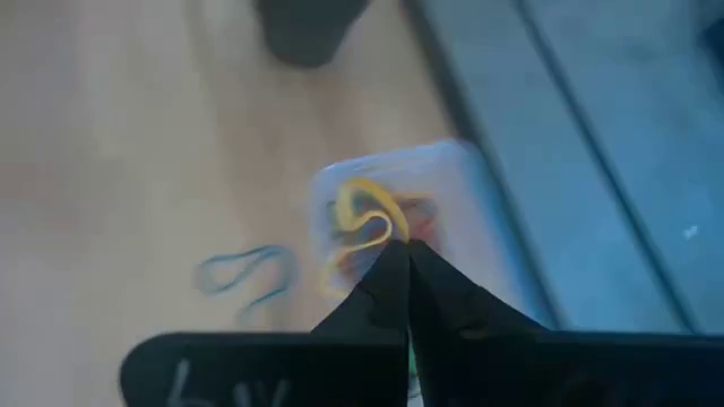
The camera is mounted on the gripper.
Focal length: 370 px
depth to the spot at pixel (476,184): 38.6 centimeters
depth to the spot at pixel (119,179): 30.2 centimeters
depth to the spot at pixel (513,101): 131.1 centimeters
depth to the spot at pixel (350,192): 34.7 centimeters
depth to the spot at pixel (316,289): 31.3 centimeters
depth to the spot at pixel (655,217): 132.6 centimeters
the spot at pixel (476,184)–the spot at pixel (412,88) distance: 12.7 centimeters
